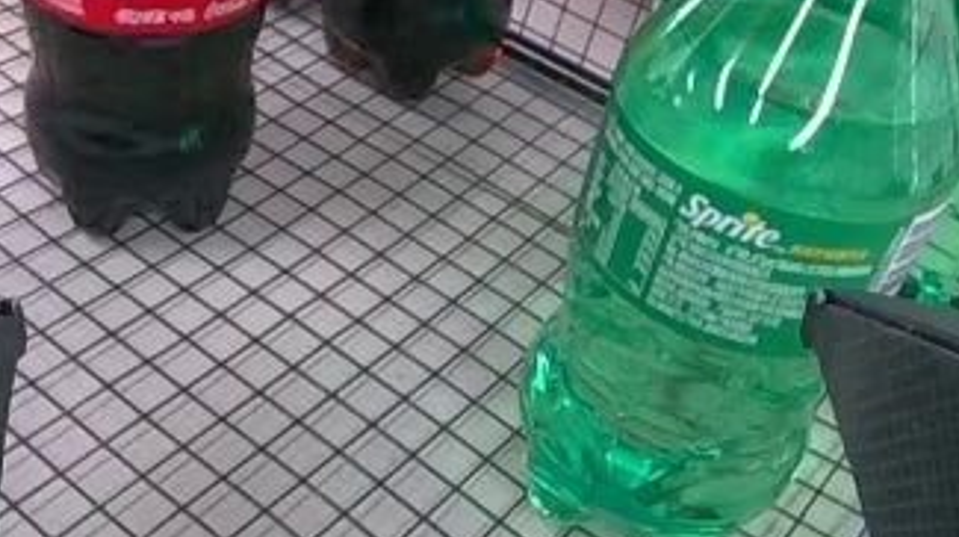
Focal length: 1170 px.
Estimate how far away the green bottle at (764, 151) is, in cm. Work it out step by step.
Real span ≈ 5.8 cm
Edge pixels: (612, 94), (935, 216)
Span in pixels = √((935 − 612)² + (216 − 94)²) = 345 px
Distance from the camera = focal length × real span ÷ span in pixels = 1170 × 5.8 ÷ 345 = 19.7 cm
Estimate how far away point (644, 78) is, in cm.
20.6
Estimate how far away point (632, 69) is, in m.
0.21
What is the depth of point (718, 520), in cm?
24.9
